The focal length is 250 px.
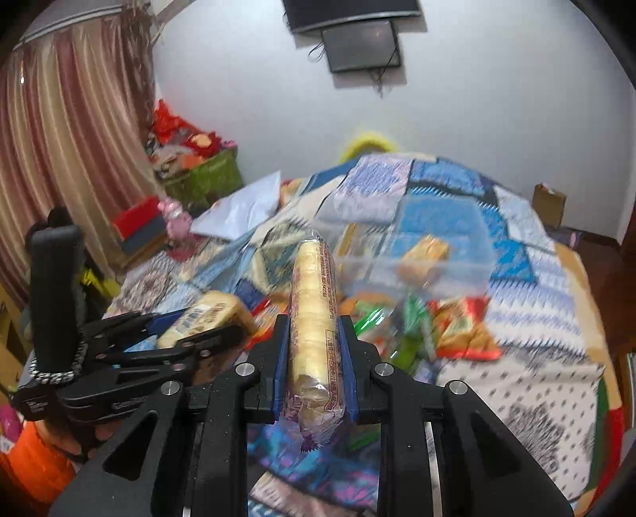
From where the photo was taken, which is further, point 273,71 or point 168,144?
point 168,144

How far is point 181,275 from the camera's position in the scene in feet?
2.322

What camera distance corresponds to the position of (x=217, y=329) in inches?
5.89

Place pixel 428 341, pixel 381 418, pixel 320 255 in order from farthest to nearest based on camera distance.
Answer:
pixel 428 341, pixel 320 255, pixel 381 418

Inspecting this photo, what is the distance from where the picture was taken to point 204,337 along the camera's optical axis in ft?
0.464

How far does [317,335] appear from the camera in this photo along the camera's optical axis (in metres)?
0.097

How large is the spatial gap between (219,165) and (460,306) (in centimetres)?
168.2

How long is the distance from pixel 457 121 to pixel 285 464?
1.495 meters

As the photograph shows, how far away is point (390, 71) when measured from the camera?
37.82 inches

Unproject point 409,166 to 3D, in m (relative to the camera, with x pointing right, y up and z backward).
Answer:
(0.251, 0.249, -0.555)

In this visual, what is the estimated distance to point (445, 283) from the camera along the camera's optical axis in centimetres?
25.5

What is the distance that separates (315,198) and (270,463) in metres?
0.517

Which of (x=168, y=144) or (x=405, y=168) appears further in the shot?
(x=168, y=144)

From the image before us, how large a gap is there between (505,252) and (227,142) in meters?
1.810

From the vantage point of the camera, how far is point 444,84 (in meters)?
0.883

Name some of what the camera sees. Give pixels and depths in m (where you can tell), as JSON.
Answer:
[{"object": "long purple-wrapped cracker roll", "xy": [315, 318], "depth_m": 0.105}, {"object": "patchwork bed", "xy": [536, 350]}]

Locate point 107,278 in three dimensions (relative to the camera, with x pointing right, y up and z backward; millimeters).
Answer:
(-1309, -94, -1188)

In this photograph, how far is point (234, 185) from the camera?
1.695 m
